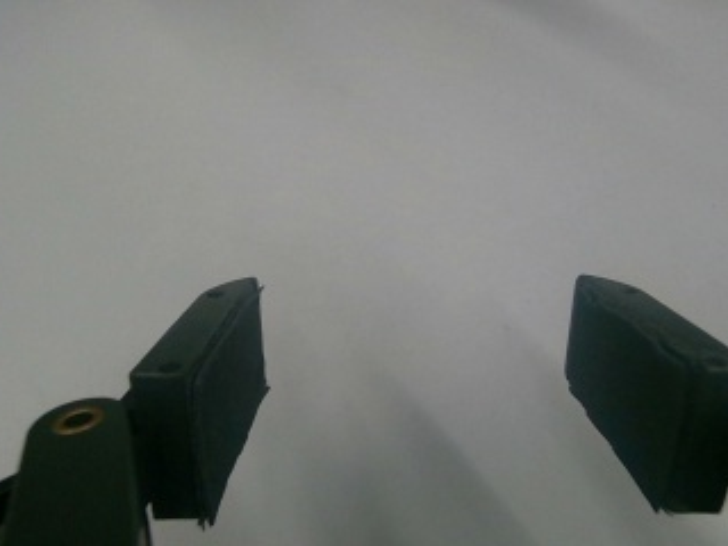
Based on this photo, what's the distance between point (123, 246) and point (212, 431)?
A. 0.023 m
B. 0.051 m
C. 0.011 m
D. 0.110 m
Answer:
D.
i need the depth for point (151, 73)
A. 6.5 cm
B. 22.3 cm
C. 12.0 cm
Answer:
B.
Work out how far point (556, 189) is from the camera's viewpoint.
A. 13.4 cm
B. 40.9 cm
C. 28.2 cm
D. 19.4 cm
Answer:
D.
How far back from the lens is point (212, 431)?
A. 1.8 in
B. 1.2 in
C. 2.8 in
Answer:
C.
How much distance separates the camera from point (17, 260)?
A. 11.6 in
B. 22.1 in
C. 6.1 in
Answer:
C.
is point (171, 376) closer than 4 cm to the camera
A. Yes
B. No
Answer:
B.
